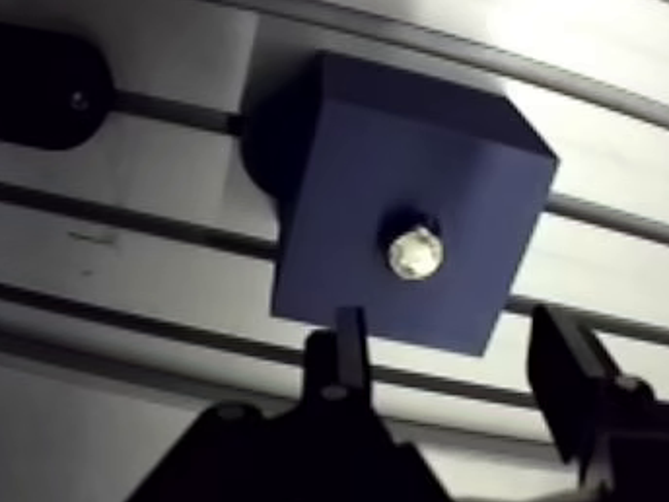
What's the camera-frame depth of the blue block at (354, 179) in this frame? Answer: 9 in
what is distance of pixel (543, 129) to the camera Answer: 11 in
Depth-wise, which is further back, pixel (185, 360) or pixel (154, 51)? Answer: pixel (185, 360)
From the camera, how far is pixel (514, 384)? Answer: 14 in
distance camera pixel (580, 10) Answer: 10 in
